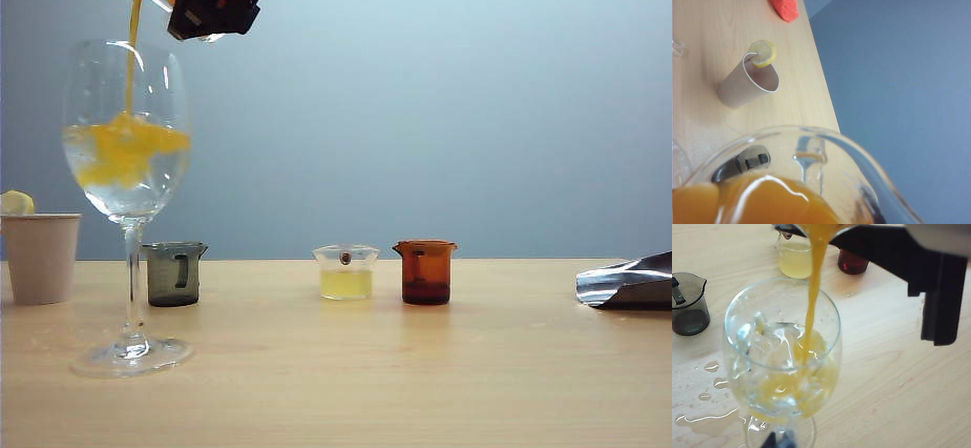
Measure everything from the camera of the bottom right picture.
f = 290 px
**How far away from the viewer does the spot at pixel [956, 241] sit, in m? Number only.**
0.063

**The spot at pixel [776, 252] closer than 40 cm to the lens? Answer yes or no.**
No

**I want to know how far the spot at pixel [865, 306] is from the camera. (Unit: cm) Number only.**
44.3

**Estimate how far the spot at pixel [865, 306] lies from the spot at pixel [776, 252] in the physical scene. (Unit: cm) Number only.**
17.7

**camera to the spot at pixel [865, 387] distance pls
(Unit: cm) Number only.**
36.8

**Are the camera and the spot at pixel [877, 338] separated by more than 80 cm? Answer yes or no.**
No

